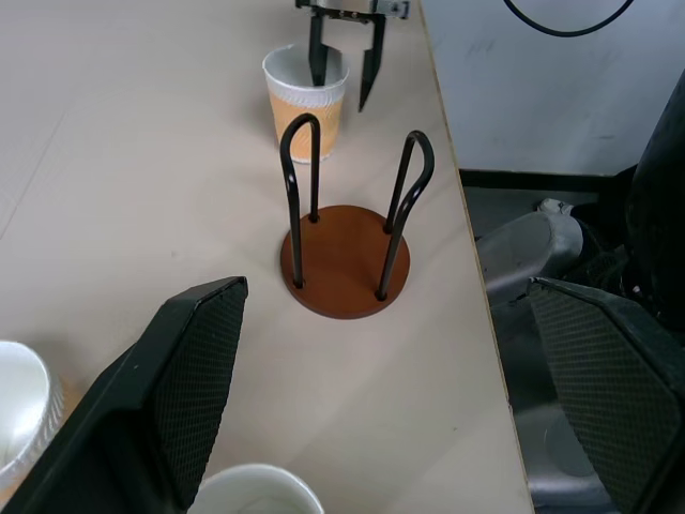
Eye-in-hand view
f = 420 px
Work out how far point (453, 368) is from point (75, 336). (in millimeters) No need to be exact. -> 278 mm
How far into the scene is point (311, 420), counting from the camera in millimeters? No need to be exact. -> 285 mm
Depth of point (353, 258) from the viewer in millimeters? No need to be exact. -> 342 mm
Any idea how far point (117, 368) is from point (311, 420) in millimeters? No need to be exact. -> 239 mm
